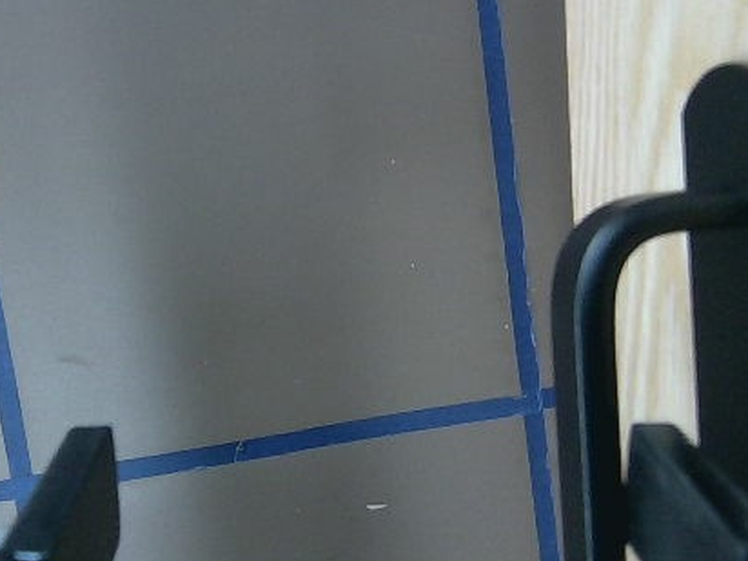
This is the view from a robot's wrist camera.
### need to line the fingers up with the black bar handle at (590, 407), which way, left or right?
Right.

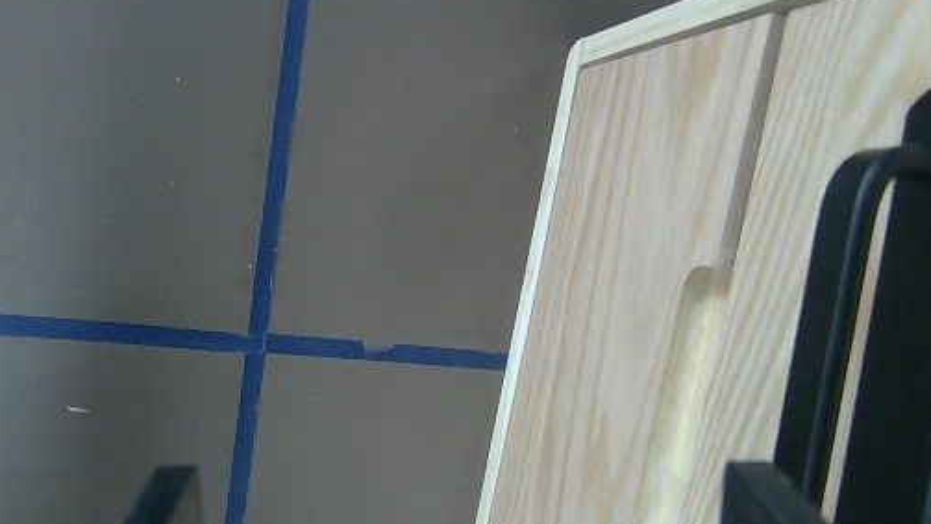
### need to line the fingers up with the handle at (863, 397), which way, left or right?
Right.

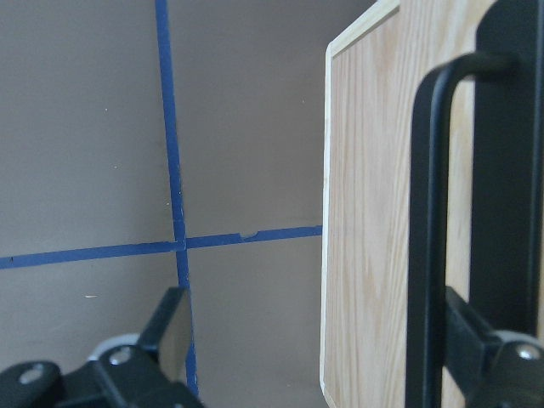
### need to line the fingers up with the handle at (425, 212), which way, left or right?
Right.

